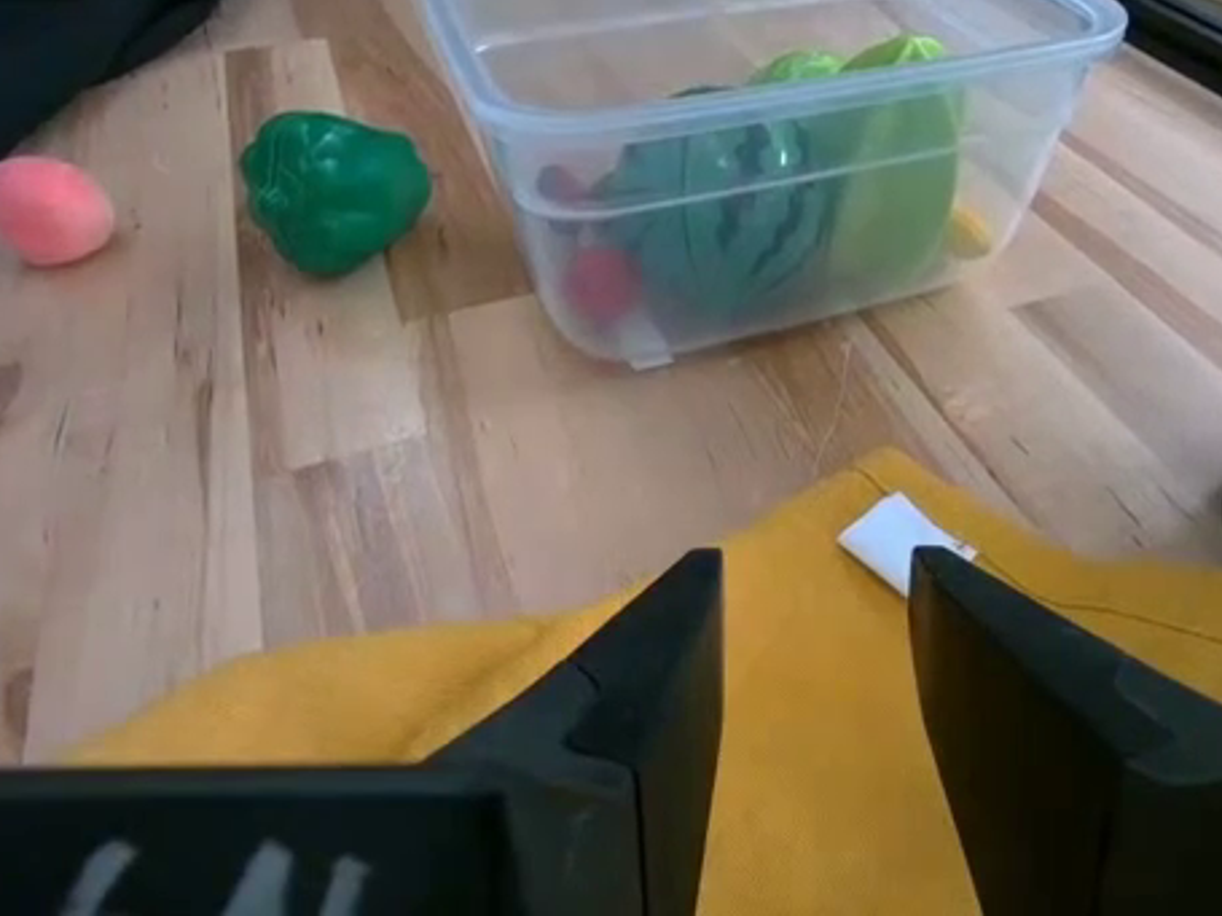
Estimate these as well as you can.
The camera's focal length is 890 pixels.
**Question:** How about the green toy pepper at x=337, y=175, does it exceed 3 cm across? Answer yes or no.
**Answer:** yes

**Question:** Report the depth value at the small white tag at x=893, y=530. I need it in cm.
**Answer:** 19.4 cm

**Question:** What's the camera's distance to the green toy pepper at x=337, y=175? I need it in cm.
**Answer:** 25.6 cm

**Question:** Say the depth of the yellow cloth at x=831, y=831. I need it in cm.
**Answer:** 16.1 cm

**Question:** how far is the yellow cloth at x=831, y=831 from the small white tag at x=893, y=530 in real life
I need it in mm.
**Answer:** 64 mm

